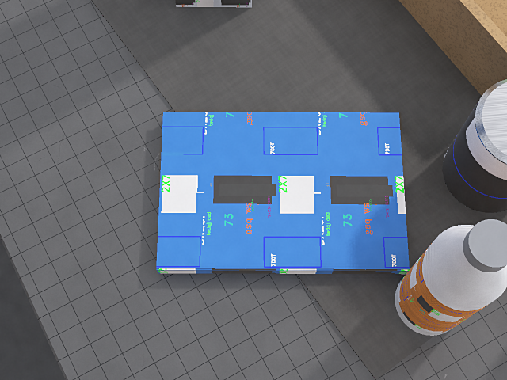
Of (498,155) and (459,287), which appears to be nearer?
(459,287)

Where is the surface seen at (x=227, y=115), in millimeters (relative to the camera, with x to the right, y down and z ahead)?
(-22, -64, 677)

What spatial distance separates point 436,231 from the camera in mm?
657

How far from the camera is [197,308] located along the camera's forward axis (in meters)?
0.64

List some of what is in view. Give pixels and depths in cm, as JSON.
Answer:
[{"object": "book", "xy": [282, 193], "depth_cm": 65.3}]

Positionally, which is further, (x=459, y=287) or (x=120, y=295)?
(x=120, y=295)

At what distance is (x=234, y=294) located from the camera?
2.101 feet

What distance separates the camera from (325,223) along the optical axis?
645mm

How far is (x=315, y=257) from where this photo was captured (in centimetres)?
63.5

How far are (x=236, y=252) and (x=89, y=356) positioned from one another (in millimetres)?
143

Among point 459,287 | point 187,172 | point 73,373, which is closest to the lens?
point 459,287

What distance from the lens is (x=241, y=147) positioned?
667 millimetres

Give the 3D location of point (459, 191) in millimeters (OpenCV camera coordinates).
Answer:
(170, 1, 648)

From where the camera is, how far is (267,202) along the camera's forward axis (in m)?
0.65

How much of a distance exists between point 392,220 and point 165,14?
0.926 feet

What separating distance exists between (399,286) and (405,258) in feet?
0.09

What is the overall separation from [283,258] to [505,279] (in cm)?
18.9

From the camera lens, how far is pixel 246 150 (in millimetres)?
666
